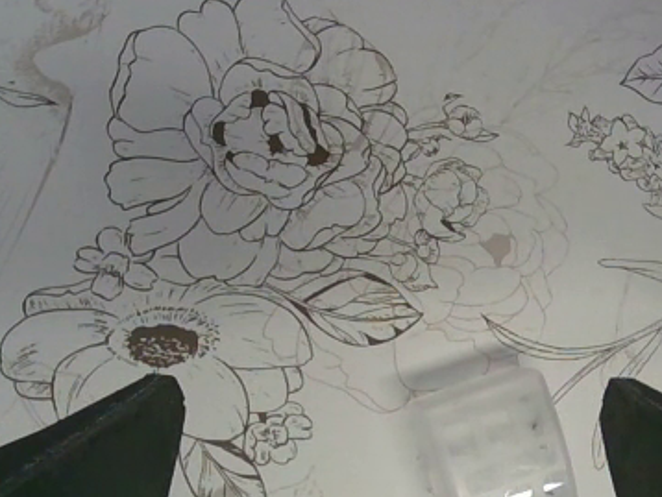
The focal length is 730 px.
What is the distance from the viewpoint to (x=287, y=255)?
26.1 centimetres

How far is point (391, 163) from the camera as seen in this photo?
0.27 metres

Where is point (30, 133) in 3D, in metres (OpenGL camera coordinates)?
(-0.098, 0.037, -0.250)

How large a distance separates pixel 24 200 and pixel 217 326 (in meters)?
0.07

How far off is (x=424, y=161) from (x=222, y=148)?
74 mm

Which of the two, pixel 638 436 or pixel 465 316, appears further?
pixel 465 316

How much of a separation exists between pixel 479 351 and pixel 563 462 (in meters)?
0.05

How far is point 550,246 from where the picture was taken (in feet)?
0.92

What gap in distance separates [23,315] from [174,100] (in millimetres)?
88

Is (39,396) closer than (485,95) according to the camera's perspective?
Yes

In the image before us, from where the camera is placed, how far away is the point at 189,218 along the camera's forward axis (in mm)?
256

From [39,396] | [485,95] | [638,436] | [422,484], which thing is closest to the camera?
[638,436]

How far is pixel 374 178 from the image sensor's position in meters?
0.27

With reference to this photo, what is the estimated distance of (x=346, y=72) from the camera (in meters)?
0.27

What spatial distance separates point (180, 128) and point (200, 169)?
15 mm

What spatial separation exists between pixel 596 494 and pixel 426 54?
185 millimetres

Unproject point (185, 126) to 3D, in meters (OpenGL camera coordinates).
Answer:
(-0.049, 0.042, -0.260)

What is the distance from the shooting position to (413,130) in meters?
0.28

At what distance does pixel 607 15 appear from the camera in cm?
29.8

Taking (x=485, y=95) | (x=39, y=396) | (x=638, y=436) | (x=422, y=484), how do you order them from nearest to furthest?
(x=638, y=436) → (x=39, y=396) → (x=422, y=484) → (x=485, y=95)

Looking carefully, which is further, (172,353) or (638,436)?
(172,353)

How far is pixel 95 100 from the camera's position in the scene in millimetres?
255

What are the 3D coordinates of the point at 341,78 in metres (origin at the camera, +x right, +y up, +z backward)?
(0.004, 0.062, -0.272)
